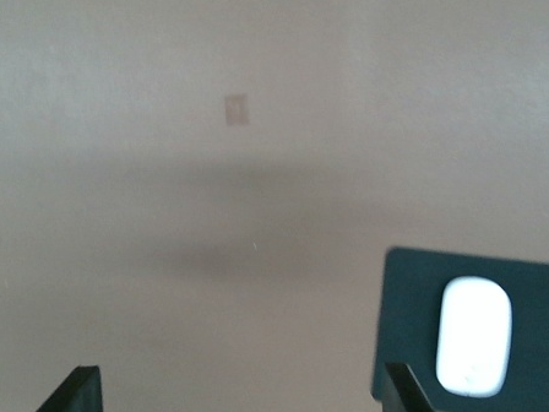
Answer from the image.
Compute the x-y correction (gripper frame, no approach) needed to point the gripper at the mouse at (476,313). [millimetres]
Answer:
Right: 195 mm / down: 72 mm
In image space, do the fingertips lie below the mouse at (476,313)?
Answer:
Yes
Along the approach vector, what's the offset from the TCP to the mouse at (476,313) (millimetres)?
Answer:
264 mm
